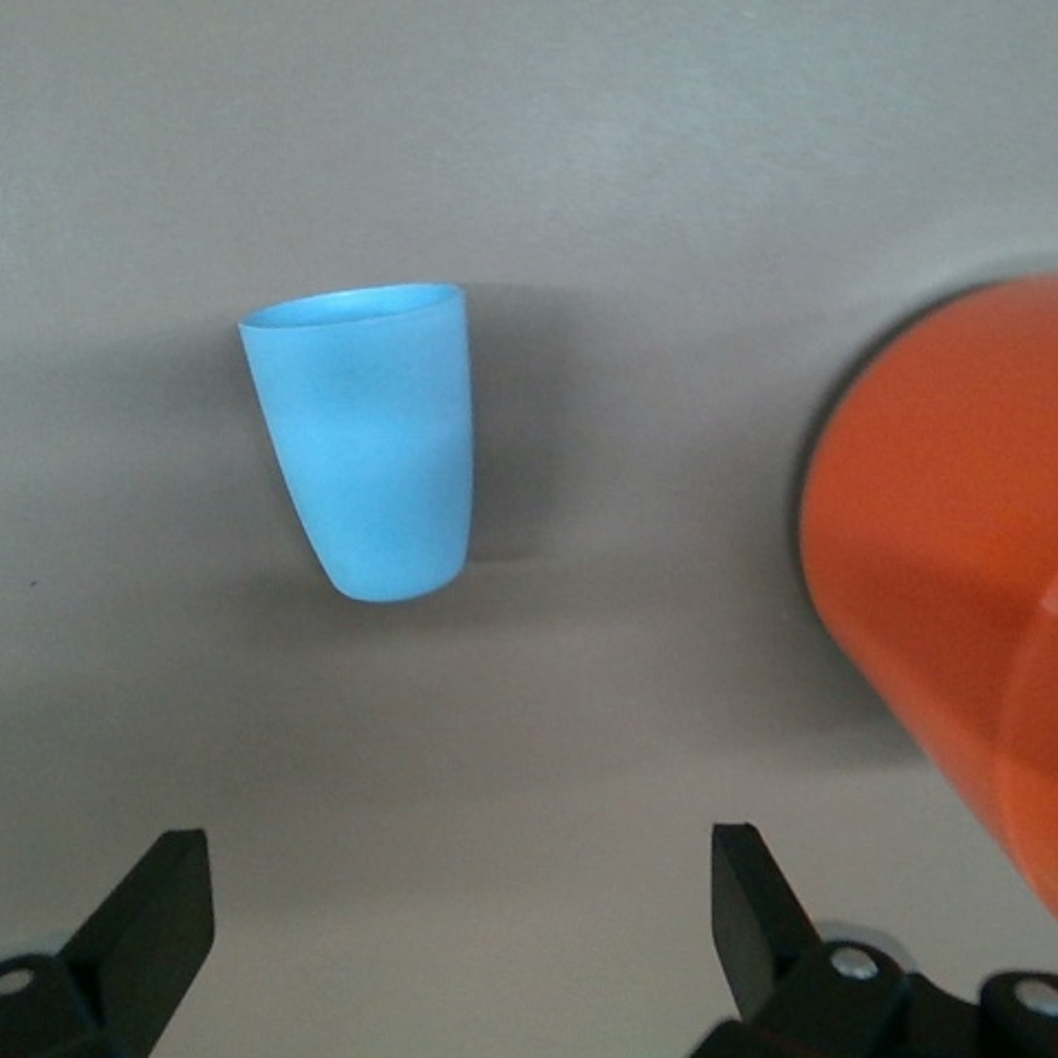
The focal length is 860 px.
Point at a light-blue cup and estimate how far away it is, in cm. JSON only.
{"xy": [360, 373], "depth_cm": 27.0}
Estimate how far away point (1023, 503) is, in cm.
20.8
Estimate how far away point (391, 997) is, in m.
0.445
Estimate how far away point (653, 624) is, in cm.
37.2
